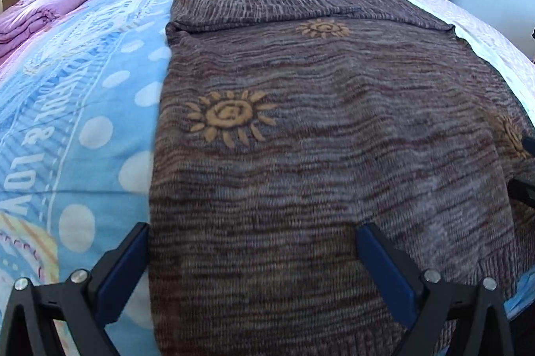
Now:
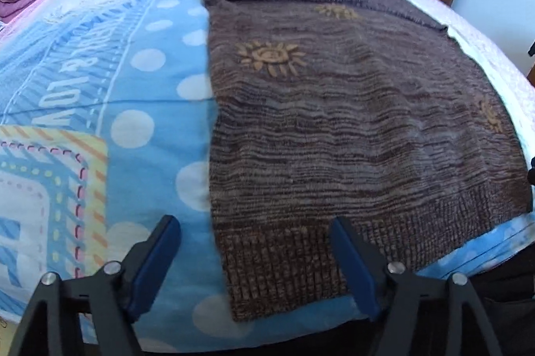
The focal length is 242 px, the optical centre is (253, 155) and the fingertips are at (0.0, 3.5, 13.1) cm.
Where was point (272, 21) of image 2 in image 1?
[240, 56]
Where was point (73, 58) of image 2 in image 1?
[35, 126]
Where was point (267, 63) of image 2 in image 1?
[222, 130]
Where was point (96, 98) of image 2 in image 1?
[47, 183]
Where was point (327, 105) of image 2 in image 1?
[302, 183]
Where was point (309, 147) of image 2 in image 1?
[273, 253]
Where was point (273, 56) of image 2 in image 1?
[232, 115]
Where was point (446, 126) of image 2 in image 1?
[467, 176]
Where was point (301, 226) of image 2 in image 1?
[258, 353]
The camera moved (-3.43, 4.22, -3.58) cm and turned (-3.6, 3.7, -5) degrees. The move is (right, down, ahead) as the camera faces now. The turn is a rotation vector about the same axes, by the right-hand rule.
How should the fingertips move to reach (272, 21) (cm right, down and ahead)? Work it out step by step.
Same point in image 1: (240, 56)
Lens distortion: noticeable, but triangulation still works here
Without the rotation = (240, 56) rotated by (3.6, -3.7, 5) degrees = (233, 36)
Disparity in x = 233 - 272 = -39 px
Pixels from centre = 233 - 253 = -20 px
Depth = (focal length × move right - pixels from centre × move ahead) / disparity = (242 × (-3.43) - (-20) × (-3.58)) / (-39) = (-830.06 - 71.6) / (-39) = -901.66 / (-39) = 23.1 cm
Right of the camera ≈ 2.0 cm
Down from the camera ≈ -14.5 cm
From the fingertips = (right, down, depth) - fingertips = (2.0, -14.5, 23.1) - (0.0, 3.5, 13.1) = (2.0, -18.0, 10.0) cm
Would closing now pinch that exact spot? no
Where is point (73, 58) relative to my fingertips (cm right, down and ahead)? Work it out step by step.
Same point in image 1: (35, 126)
Lens distortion: too large to triangulate
Depth ≈ 17.8 cm
Right of the camera ≈ -18.0 cm
Down from the camera ≈ -9.8 cm
From the fingertips = (right, down, depth) - fingertips = (-18.0, -9.8, 17.8) - (0.0, 3.5, 13.1) = (-18.0, -13.3, 4.7) cm
Would closing now pinch that exact spot? no
